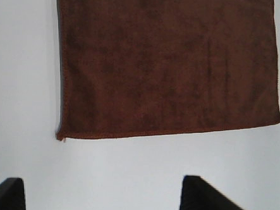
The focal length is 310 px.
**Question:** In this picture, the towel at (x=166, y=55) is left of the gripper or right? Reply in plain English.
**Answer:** The towel at (x=166, y=55)? right.

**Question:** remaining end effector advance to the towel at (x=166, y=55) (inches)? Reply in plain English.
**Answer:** It's 8.7 inches.

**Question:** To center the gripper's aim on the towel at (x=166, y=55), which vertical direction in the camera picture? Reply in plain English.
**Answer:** I'd say up.

